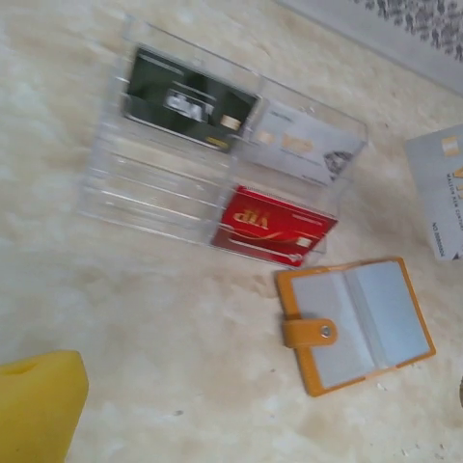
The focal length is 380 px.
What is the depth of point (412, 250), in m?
0.44
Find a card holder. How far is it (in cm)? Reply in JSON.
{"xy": [353, 327], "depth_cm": 33.4}
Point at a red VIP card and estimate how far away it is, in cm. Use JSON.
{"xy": [263, 226], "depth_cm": 30.6}
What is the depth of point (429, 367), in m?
0.37
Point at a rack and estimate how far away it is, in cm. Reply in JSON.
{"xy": [154, 180], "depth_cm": 31.7}
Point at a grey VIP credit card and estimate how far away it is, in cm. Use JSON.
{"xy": [174, 96], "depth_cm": 26.5}
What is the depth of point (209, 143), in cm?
29.5
